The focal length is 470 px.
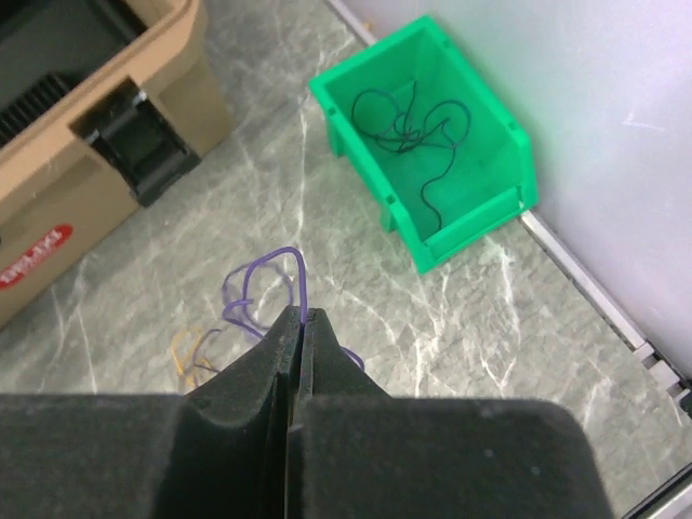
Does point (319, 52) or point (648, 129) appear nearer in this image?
point (648, 129)

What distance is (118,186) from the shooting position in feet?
1.256

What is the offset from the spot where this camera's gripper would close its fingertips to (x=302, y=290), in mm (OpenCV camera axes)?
(-27, 10, 277)

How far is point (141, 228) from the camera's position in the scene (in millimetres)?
447

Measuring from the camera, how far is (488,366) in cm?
40.9

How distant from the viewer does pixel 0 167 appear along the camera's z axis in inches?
10.84

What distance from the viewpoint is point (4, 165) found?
0.276 m

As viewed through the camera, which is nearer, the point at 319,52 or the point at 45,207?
the point at 45,207

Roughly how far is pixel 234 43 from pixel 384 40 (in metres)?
0.182

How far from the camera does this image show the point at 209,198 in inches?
17.75

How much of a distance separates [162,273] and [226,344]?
0.093 m

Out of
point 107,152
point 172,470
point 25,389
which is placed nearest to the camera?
point 172,470

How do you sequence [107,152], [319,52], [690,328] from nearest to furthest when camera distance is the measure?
[107,152] → [690,328] → [319,52]

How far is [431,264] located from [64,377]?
1.145ft

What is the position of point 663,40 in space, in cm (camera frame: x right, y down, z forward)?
(16.7, -11.5, 25.3)

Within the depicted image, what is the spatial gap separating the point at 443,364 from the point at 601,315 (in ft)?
0.491

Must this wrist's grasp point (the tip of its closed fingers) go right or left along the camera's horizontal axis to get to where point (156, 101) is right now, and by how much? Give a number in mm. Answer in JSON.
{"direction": "left", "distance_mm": 115}

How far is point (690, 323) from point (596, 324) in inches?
2.59

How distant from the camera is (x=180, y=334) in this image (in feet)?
1.390

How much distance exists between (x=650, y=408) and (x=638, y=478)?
0.057 metres

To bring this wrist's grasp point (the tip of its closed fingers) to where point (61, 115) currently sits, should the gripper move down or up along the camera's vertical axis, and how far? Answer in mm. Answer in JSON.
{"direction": "up", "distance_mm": 108}

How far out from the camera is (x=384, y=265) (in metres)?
0.431

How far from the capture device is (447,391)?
1.330ft

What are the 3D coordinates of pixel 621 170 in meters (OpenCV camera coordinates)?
(0.194, -0.063, 0.339)

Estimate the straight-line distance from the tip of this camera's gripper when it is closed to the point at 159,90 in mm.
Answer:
229

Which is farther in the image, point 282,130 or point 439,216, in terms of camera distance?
point 282,130

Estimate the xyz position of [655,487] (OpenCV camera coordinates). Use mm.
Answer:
(247, 182, 385)
